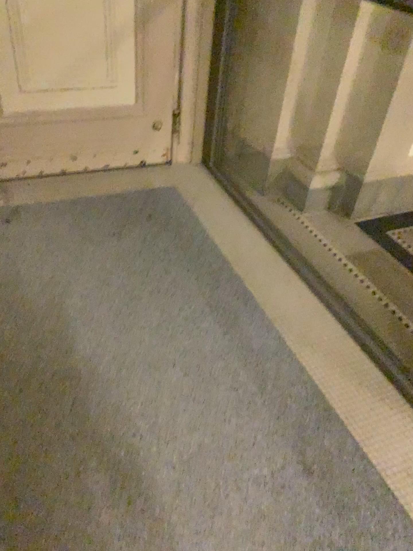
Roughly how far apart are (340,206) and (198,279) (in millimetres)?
1089

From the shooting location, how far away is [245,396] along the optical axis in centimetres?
157

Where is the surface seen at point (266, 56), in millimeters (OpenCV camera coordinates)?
(327, -1144, 2443)

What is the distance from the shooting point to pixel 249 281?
2.06 metres

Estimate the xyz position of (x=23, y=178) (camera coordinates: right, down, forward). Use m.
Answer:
(-1.03, -0.51, 2.57)

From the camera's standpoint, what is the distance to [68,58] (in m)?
2.31

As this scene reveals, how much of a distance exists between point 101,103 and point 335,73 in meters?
1.25

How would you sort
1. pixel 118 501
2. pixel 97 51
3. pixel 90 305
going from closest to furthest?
pixel 118 501 < pixel 90 305 < pixel 97 51

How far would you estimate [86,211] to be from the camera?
2404 mm

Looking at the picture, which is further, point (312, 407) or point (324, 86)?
point (324, 86)

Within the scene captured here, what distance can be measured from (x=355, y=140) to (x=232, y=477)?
1.84m

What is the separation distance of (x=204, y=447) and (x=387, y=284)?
1.04m

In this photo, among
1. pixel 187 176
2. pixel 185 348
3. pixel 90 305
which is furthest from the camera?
pixel 187 176

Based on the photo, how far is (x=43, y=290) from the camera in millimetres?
1904

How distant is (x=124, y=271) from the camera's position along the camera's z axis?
2.04 meters

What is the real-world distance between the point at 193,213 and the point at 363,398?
4.26ft

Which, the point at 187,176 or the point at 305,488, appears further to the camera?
the point at 187,176

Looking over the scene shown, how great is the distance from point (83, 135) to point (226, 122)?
85 centimetres

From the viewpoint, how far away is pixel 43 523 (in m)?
1.21

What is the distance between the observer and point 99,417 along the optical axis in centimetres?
147

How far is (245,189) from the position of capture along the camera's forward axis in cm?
275

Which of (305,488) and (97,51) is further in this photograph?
(97,51)

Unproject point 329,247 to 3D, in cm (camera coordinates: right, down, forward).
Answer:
(62, -11, 230)
